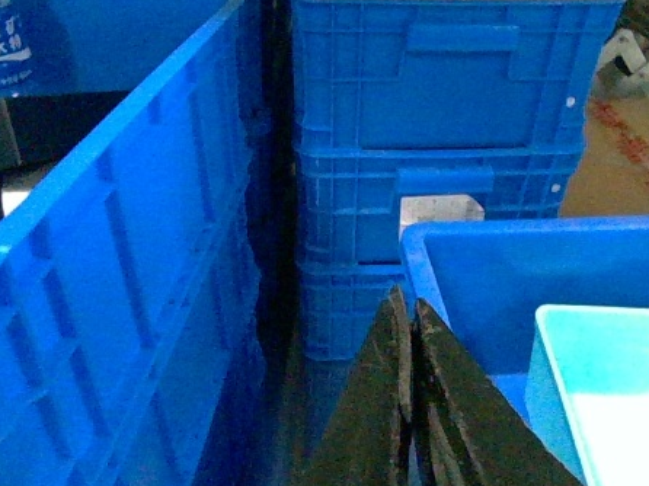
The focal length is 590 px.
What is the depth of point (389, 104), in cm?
58.9
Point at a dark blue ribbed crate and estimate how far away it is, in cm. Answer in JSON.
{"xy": [9, 374], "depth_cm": 23.4}
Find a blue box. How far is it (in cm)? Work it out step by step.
Location: (393, 72)
Edge pixels: (294, 39), (599, 49)
Apparent span = sqrt((599 - 294)^2 + (49 - 39)^2) = 305 px
True span: about 30.1 cm
Distance = focal length * true span / apparent span = 590 * 30.1 / 305 = 58.2 cm
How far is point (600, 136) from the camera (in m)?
0.953
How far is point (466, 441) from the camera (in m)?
0.071
